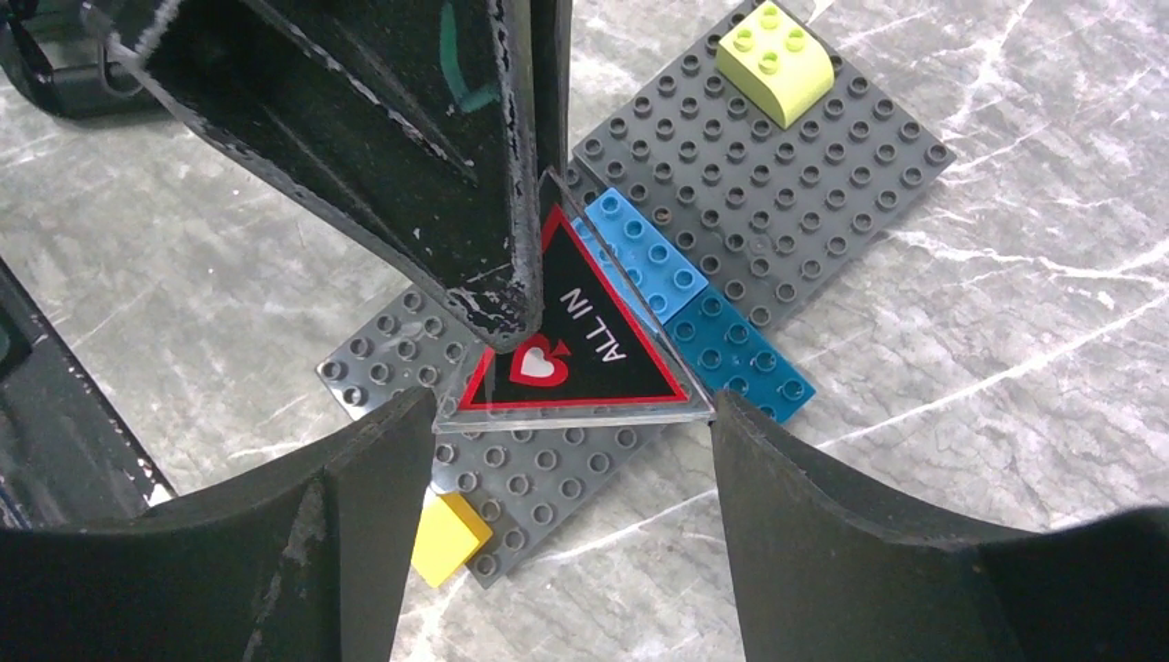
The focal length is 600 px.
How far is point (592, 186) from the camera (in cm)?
29.2
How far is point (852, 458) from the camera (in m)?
0.273
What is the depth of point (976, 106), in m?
0.300
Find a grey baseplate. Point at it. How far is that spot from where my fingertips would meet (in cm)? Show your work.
Where the fingertips would meet: pixel (572, 403), depth ≈ 14.9 cm
Grey baseplate: pixel (768, 199), depth ≈ 27.8 cm
Ahead = object depth − fingertip depth = 27.8 − 14.9 = 12.9 cm
Right of the fingertips ≈ 8.6 cm
Down from the fingertips ≈ -7.9 cm
Distance = √(ahead² + right² + down²) = √(12.9² + 8.6² + (-7.9)²) = 17.4 cm
